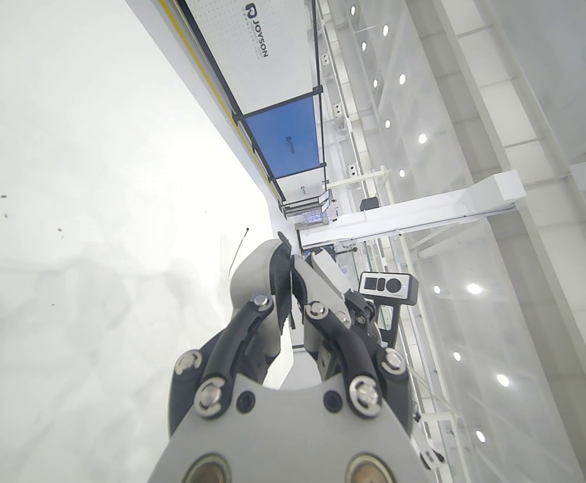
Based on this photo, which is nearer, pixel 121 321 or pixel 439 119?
pixel 121 321

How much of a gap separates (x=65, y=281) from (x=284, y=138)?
7.546 ft

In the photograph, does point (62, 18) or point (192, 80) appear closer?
point (62, 18)

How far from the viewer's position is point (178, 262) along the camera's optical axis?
0.25 metres

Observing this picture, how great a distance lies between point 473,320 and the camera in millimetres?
3198

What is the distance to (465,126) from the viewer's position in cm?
300.9

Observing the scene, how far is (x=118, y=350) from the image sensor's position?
16.4 cm

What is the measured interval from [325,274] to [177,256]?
181 millimetres

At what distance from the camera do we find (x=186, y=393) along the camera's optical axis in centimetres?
6.4

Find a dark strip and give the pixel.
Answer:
[291,320]

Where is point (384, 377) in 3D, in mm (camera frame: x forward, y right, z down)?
(66, 32, 43)

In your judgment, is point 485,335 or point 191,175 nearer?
point 191,175

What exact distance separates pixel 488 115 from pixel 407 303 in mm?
3761

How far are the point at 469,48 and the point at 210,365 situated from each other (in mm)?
4503

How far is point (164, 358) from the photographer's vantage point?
20.7cm

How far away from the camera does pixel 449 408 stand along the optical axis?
373.6 centimetres

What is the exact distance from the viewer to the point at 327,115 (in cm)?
435.4

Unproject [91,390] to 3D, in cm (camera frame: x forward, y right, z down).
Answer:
(14.2, -13.4, 10.1)
